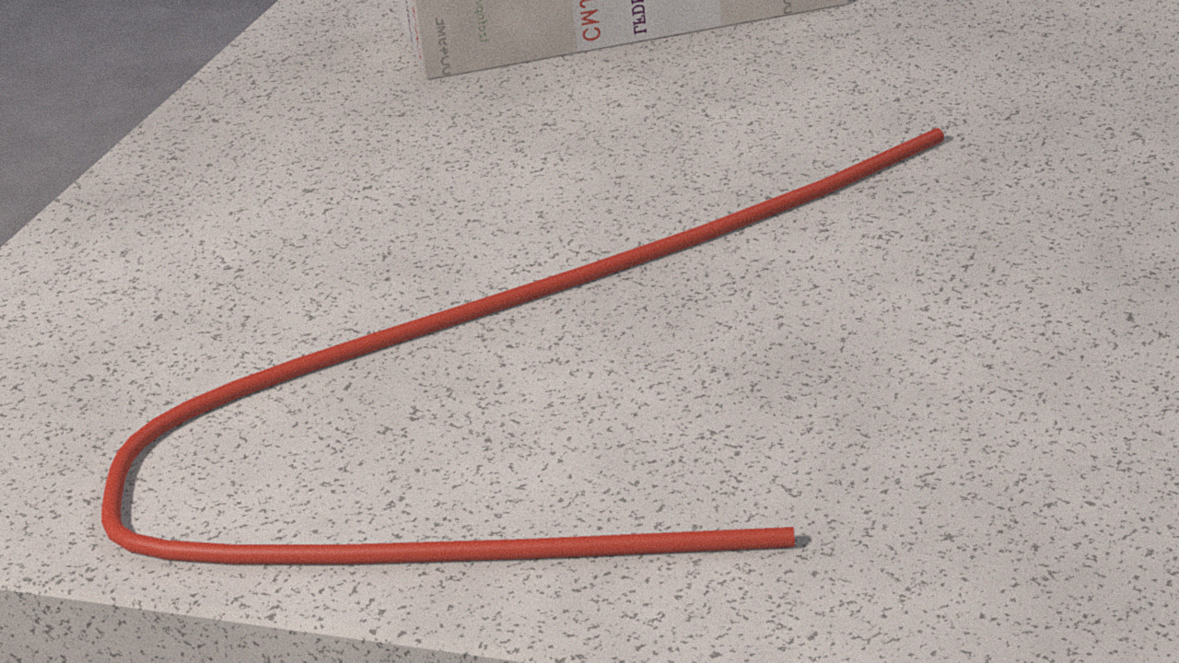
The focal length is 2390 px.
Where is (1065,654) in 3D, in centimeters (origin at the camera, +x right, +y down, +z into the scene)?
(10.6, 7.2, 53.2)

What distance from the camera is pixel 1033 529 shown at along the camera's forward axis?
57.4 centimetres

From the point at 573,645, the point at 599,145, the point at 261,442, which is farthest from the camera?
the point at 599,145

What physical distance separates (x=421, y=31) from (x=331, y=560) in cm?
29.6

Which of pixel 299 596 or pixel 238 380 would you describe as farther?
pixel 238 380

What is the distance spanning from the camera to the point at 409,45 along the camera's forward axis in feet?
2.868

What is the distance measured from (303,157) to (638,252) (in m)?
0.147

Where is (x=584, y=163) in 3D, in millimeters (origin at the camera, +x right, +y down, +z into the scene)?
(-2, -54, 774)

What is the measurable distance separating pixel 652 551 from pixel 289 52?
14.25 inches

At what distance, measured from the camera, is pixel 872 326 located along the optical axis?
66.5 cm

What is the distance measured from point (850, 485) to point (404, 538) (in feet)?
0.368

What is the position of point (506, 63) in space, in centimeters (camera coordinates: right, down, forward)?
(-3.0, -9.5, 84.8)

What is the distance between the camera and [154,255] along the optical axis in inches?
29.32

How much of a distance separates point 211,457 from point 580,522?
0.109 meters

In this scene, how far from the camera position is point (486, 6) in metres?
0.836

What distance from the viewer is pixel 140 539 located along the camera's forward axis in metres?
0.598

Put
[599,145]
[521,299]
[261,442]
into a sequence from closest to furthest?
[261,442] < [521,299] < [599,145]

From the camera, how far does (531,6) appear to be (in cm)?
84.0

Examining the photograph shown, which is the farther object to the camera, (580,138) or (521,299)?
(580,138)

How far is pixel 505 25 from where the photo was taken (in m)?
0.841

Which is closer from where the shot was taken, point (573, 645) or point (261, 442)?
point (573, 645)

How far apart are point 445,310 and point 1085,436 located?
7.40 inches

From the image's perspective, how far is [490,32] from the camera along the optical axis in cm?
84.1
